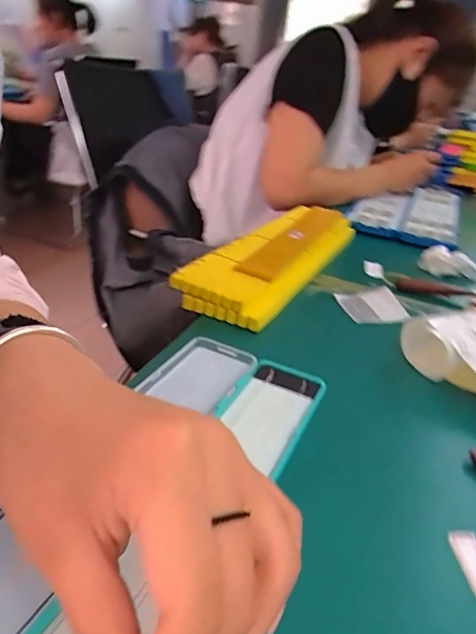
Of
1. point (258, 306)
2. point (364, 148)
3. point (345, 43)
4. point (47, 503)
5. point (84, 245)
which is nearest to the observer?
point (47, 503)

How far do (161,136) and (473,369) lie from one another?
0.807 m

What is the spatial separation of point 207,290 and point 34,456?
27.9 cm

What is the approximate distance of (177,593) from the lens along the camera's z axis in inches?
4.84

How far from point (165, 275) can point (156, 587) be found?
771mm

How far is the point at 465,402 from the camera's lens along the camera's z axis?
1.225 ft

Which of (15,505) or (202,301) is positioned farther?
(202,301)

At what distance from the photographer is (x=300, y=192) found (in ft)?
2.895

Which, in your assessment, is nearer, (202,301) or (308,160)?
(202,301)

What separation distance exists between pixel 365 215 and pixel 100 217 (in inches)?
19.69

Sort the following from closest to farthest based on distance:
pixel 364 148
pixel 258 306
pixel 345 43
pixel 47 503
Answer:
pixel 47 503
pixel 258 306
pixel 345 43
pixel 364 148

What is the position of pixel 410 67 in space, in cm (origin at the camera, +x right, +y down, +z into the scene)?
(34.7, -50.2, 94.3)

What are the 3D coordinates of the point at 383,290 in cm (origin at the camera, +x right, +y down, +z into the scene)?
(16.3, -3.0, 52.5)

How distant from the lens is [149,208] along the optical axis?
93.8 cm

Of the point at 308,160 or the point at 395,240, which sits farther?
the point at 308,160

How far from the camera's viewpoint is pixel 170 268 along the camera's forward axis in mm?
872

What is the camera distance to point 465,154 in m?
1.308

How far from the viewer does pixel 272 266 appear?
18.96 inches

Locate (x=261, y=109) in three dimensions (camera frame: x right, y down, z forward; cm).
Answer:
(4.3, -37.7, 85.1)

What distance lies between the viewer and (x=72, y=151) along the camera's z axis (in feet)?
7.556

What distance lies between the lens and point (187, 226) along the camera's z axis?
956 mm

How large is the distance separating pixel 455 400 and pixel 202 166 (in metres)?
0.728

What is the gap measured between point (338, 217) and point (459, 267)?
182 mm
